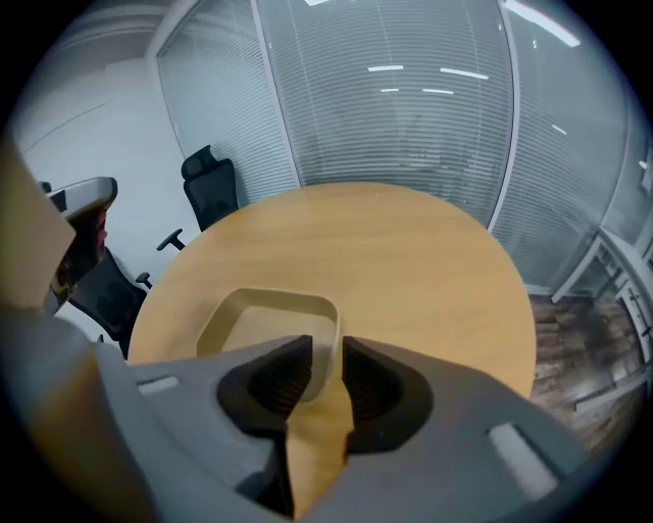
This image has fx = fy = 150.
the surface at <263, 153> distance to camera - 78 cm.
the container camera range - 21 cm.
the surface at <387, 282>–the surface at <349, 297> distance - 6 cm.
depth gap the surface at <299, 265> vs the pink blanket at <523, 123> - No pink blanket in this image.
